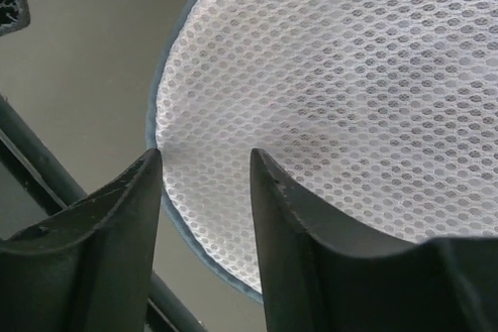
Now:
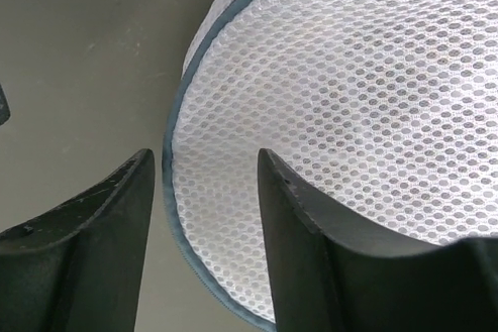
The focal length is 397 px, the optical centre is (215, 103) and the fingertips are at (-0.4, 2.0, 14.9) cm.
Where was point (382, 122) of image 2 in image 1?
[379, 99]
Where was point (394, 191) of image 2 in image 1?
[384, 173]
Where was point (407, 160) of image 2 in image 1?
[402, 143]
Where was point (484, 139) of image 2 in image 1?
[491, 130]
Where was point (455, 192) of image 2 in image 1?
[450, 183]
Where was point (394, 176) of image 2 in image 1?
[386, 157]
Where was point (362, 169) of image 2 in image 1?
[352, 146]
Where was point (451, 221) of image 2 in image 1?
[441, 213]
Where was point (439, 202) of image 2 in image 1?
[432, 191]
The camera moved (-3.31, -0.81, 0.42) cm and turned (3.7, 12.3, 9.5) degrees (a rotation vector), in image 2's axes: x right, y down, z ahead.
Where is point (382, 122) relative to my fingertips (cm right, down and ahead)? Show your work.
Match in image 1: (379, 99)
Lens distortion: small
With the camera's turn undone = (379, 99) rotated by (-3.7, -12.3, -9.5) degrees = (286, 106)
Disparity in x = 286 - 382 = -96 px
Pixels from centre = 286 - 215 = 71 px
Depth = (focal length * move right - pixels from centre * move ahead) / disparity = (397 * (-3.31) - 71 * 0.42) / (-96) = (-1314.07 - 29.82) / (-96) = -1343.89 / (-96) = 14.0 cm
Right of the camera = (x - centre x) * depth / focal length = (382 - 215) * 14.0 / 397 = 5.9 cm
Down from the camera = (y - centre y) * depth / focal length = (122 - 103) * 14.0 / 397 = 0.7 cm
From the fingertips = (right, down, depth) - fingertips = (5.9, 0.7, 14.0) - (-0.4, 2.0, 14.9) = (6.3, -1.3, -0.9) cm
Would the fingertips close on that exact spot? no
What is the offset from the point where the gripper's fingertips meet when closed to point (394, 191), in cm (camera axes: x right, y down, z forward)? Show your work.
Match in image 1: (384, 173)
Lens distortion: small
With the camera's turn undone = (384, 173) rotated by (-3.7, -12.3, -9.5) degrees = (303, 174)
Disparity in x = 303 - 394 = -91 px
Pixels from centre = 303 - 215 = 88 px
Depth = (focal length * move right - pixels from centre * move ahead) / disparity = (397 * (-3.31) - 88 * 0.42) / (-91) = (-1314.07 - 36.96) / (-91) = -1351.03 / (-91) = 14.8 cm
Right of the camera = (x - centre x) * depth / focal length = (394 - 215) * 14.8 / 397 = 6.7 cm
Down from the camera = (y - centre y) * depth / focal length = (191 - 103) * 14.8 / 397 = 3.3 cm
From the fingertips = (right, down, depth) - fingertips = (6.7, 3.3, 14.8) - (-0.4, 2.0, 14.9) = (7.1, 1.3, -0.1) cm
Would the fingertips close on that exact spot? no
